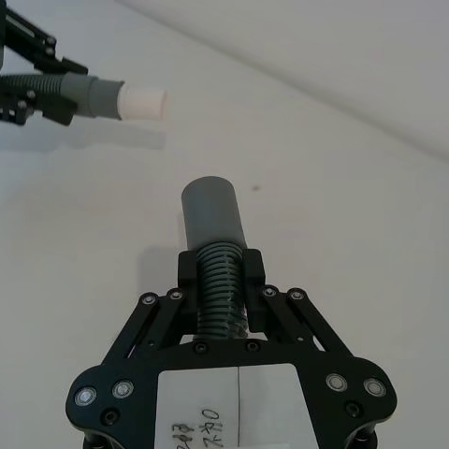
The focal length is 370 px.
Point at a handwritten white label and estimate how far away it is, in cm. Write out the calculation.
Pixel: (223, 412)
Opposite edges: (157, 406), (306, 406)
Size in pixels = 306 − 157 = 149 px
Actual size ≈ 4.1 cm
Distance from the camera = focal length × actual size ÷ size in pixels = 370 × 4.1 ÷ 149 = 10.2 cm
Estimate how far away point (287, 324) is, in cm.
13.9
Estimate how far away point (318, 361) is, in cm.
11.3
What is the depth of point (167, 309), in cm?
14.9
